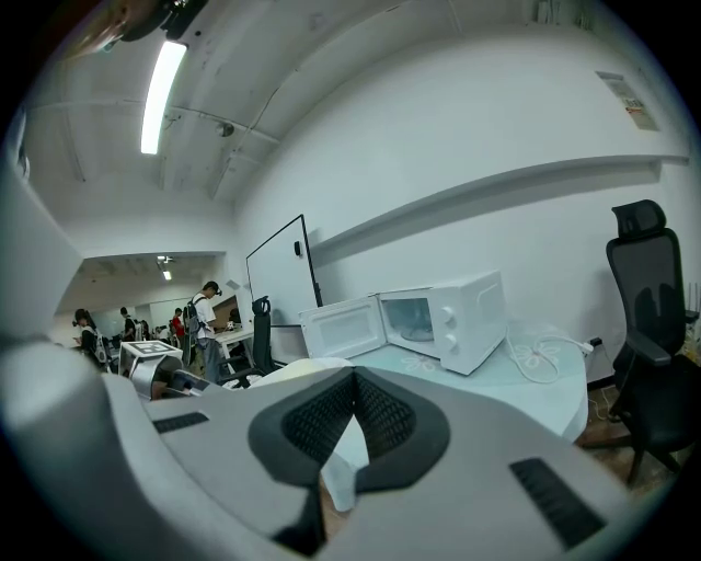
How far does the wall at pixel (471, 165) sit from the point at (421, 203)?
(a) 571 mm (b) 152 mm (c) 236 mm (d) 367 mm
(d)
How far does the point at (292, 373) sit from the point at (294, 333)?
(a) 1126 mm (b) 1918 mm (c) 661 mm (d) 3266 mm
(b)
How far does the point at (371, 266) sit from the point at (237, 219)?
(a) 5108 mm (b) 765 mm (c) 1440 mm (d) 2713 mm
(d)
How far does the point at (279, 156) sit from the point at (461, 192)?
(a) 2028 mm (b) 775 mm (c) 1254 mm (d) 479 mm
(a)
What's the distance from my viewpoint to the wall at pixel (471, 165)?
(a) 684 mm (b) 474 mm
(a)
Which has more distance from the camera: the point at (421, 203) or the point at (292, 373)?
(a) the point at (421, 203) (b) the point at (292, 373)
(a)
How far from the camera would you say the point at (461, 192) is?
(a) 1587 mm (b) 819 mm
(b)
